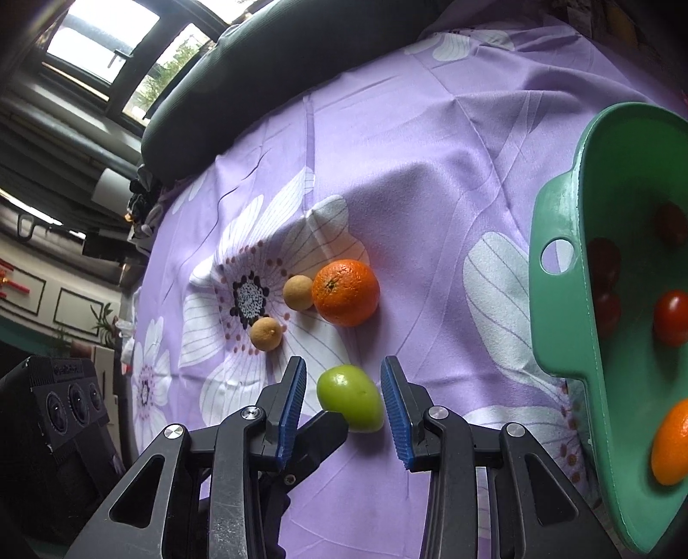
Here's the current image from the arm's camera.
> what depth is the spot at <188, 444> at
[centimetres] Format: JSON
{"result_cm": 6.3}
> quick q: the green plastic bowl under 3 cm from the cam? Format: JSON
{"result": false}
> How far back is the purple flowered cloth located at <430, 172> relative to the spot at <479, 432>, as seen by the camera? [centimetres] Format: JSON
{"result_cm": 7.7}
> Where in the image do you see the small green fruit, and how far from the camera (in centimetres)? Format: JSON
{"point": [350, 397], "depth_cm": 13.3}
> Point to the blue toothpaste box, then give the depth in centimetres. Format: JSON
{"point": null, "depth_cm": null}
